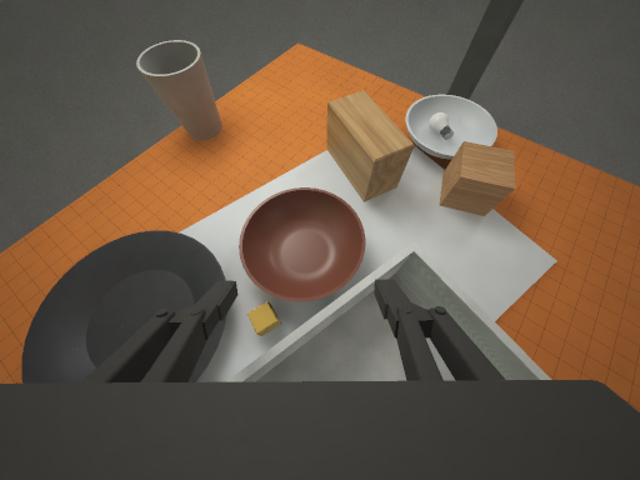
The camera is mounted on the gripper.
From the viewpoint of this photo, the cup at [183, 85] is 26.4 centimeters away.
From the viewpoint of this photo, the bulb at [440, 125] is 31.0 centimeters away.
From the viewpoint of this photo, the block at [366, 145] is 23.4 centimeters away.
